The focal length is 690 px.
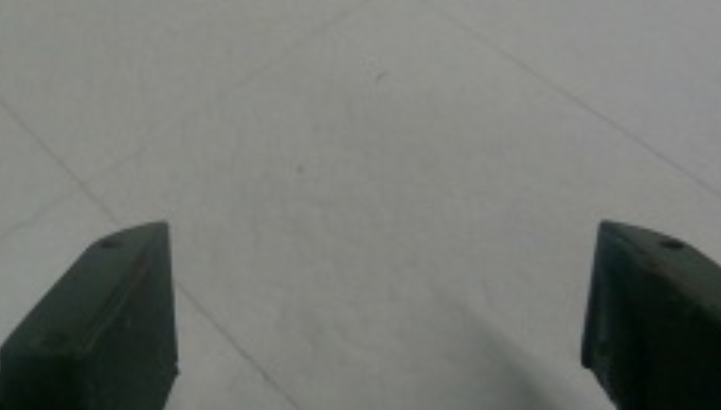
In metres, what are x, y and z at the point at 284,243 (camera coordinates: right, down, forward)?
(-0.015, 0.007, 0.132)

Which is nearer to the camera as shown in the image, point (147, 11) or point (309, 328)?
point (309, 328)

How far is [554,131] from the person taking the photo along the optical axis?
0.15 m

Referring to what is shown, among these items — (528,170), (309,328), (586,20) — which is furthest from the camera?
(586,20)

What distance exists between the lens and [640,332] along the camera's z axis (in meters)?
0.09

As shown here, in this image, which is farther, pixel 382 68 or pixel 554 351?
pixel 382 68

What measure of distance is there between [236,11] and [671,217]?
10.8 cm

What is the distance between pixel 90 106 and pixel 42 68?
0.65 inches

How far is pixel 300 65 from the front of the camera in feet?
0.52

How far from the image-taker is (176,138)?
144 mm

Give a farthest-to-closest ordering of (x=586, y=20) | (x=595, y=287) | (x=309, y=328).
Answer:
(x=586, y=20) > (x=309, y=328) > (x=595, y=287)

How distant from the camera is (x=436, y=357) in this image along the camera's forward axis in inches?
4.81

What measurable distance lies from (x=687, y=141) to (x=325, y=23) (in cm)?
8.6

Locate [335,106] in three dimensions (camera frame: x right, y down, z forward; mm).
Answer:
(-6, -22, 153)

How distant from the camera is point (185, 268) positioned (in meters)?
0.13

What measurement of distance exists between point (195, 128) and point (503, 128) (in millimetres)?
67

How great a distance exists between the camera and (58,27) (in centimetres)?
15.9

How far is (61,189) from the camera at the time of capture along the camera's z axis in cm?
13.4

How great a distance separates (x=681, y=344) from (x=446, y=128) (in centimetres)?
8.3

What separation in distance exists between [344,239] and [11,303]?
6.2 centimetres

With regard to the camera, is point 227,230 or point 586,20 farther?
point 586,20

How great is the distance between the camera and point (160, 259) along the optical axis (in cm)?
9.0

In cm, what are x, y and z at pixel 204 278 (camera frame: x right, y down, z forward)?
(-2.9, 1.4, 12.6)
